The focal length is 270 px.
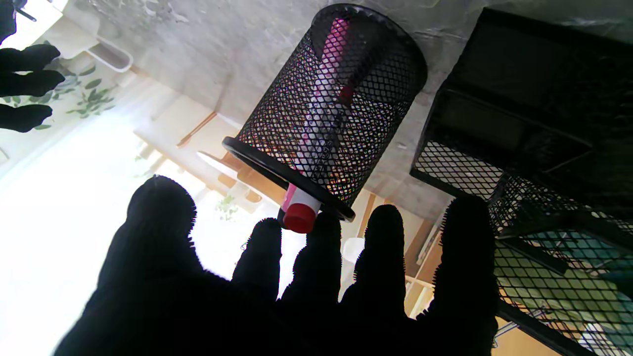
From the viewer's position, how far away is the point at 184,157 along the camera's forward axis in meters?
0.71

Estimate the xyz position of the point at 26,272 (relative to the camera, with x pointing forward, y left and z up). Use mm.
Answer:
(596, 636, -205)

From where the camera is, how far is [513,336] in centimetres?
39.6

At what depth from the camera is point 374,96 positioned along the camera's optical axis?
0.14 metres

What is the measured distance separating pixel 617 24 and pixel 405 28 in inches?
3.11

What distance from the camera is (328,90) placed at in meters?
0.14

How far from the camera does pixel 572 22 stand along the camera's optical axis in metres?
0.09

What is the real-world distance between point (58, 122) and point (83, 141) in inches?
5.51

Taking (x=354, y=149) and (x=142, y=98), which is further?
(x=142, y=98)

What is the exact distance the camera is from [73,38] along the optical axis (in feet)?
2.81

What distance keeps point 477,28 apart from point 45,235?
903 mm

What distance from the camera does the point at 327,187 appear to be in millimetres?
134

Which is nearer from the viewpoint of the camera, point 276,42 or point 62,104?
point 276,42

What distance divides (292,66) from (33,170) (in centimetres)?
96.6

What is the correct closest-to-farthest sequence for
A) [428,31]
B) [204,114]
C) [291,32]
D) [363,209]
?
[428,31], [291,32], [363,209], [204,114]

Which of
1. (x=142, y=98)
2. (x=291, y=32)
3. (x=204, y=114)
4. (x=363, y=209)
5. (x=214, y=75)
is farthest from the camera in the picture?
(x=142, y=98)

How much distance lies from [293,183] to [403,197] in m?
0.34

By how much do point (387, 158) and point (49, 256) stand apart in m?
0.77

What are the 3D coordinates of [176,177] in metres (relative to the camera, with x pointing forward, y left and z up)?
(0.682, 0.335, 0.012)

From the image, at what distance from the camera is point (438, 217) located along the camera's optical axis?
42.5 centimetres

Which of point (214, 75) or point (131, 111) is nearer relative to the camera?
point (214, 75)

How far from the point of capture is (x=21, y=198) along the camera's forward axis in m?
0.71

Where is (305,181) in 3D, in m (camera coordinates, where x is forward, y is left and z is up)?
(0.128, 0.002, 0.000)
